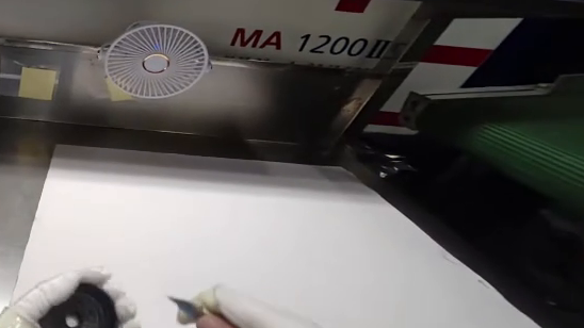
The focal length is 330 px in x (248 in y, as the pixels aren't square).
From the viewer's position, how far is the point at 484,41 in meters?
1.071

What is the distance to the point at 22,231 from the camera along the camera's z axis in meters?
0.363

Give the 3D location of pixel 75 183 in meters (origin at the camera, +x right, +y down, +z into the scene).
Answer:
(-0.296, 0.060, 0.476)

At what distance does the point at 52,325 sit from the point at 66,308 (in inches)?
0.90

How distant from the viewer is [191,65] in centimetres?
47.4

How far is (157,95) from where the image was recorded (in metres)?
0.484

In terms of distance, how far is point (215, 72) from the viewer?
921 mm

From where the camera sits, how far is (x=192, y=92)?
870mm

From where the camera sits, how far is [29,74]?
1.562 ft

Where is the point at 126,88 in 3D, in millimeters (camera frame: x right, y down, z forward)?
(-201, -134, 447)

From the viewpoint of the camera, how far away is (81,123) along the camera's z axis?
2.475ft

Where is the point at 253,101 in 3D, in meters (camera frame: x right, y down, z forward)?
(-0.068, -0.209, 0.969)

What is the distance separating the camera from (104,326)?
286mm
